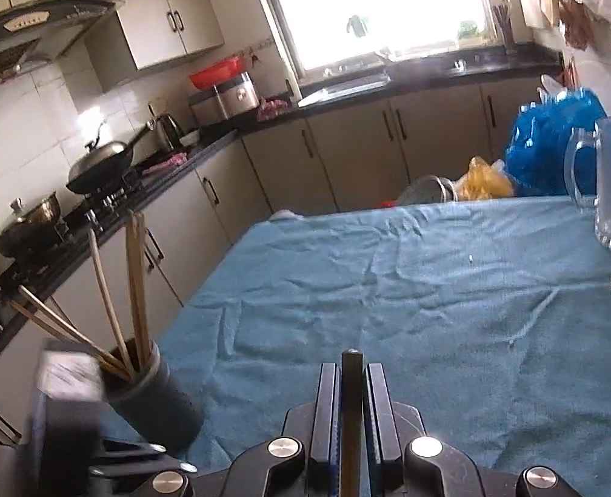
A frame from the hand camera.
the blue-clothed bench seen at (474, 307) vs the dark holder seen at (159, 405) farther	blue-clothed bench
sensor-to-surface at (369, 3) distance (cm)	167.2
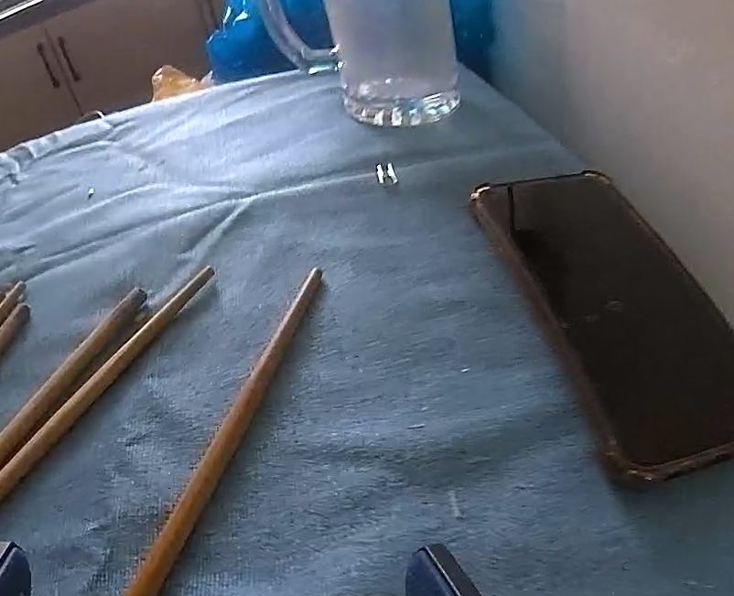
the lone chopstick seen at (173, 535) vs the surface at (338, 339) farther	surface at (338, 339)
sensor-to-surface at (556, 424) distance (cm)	17.4
